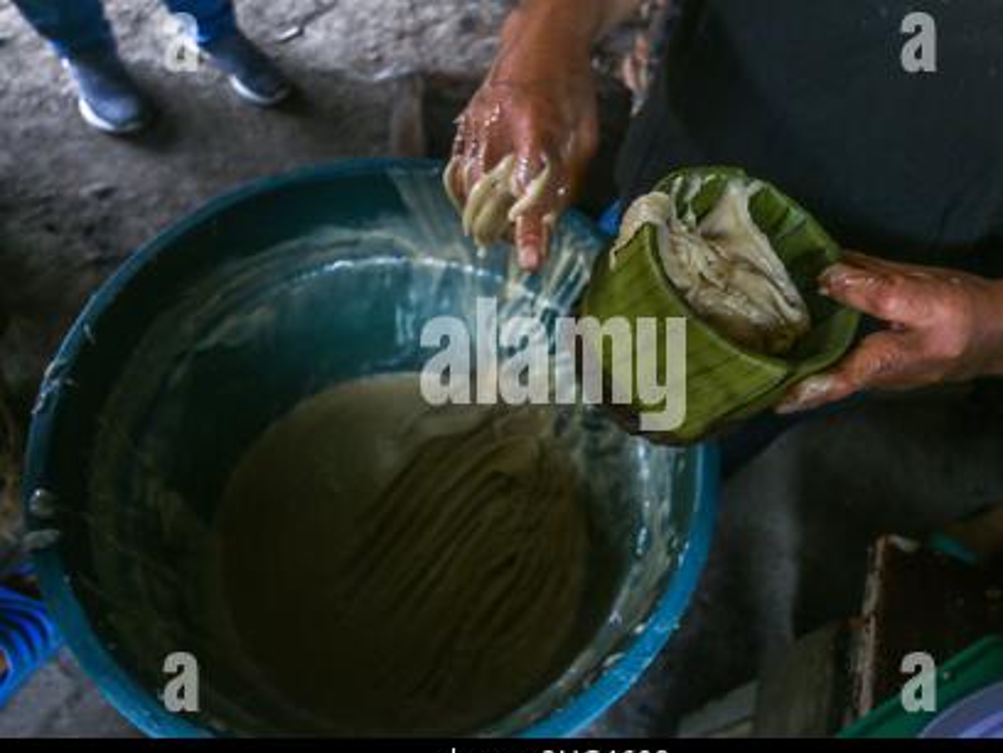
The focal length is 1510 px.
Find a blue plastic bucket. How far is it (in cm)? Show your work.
Pixel: (256, 362)
Edges: (35, 422), (714, 451)
Apparent size = √((714 − 35)² + (451 − 422)²) = 680 px
Real size ≈ 49.0 cm
Distance from the camera = focal length × real size / apparent size = 1510 × 49.0 / 680 = 108.8 cm
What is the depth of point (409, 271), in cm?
118.3
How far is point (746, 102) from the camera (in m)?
0.99
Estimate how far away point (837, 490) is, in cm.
143.3
